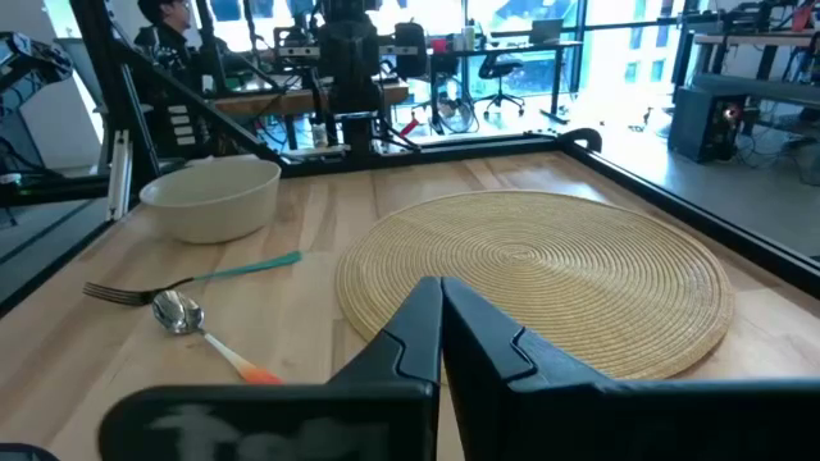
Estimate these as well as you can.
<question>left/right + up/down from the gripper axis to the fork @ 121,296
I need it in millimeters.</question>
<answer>304mm left; 155mm down</answer>
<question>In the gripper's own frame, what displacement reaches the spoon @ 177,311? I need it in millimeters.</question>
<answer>216mm left; 140mm down; 218mm forward</answer>
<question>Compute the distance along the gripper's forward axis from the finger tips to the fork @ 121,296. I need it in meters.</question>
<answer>around 0.270m</answer>
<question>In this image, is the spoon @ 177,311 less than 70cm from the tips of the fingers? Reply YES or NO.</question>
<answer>YES</answer>
